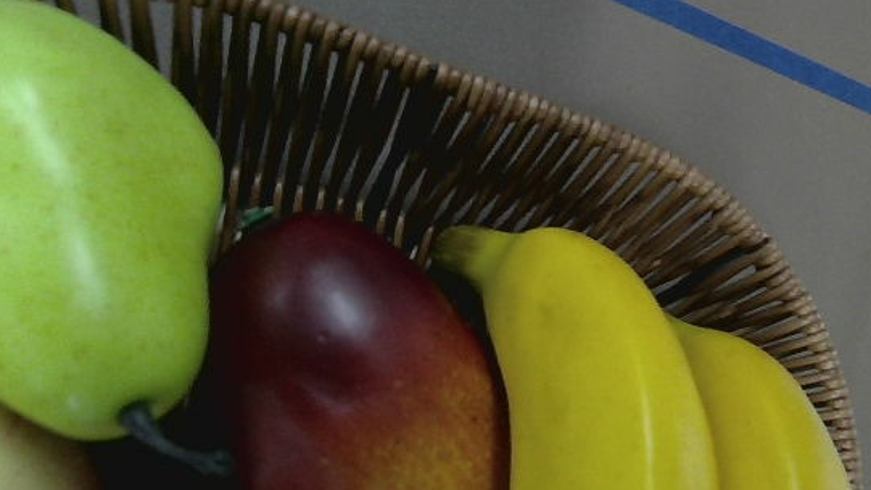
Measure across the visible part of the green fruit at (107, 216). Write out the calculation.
Physical size ~ 7.9 cm
Edge pixels: (107, 34), (107, 437)
Apparent size = 437 - 34 = 403 px
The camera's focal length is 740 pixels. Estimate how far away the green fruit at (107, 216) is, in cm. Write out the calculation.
Depth = focal length * physical size / apparent size = 740 * 7.9 / 403 = 14.5 cm
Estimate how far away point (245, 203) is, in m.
0.20
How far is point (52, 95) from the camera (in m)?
0.13
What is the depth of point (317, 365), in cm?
14.3
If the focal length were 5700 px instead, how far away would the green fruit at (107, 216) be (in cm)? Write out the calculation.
Depth = focal length * physical size / apparent size = 5700 * 7.9 / 403 = 111.7 cm
